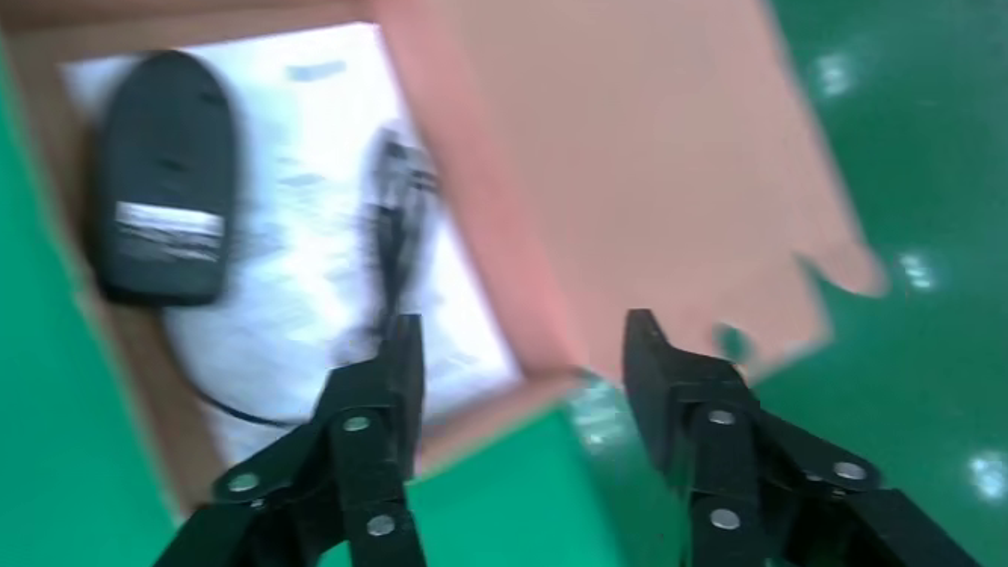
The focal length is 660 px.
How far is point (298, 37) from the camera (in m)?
0.355
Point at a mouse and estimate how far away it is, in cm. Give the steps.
Location: (163, 177)
Opposite edges: (153, 307), (172, 50)
Size in the image = sqrt((172 - 153)**2 + (307 - 50)**2) = 258 px
True size ~ 11.8 cm
Distance = focal length * true size / size in the image = 660 * 11.8 / 258 = 30.2 cm
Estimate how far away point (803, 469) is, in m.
0.105
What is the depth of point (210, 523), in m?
0.094
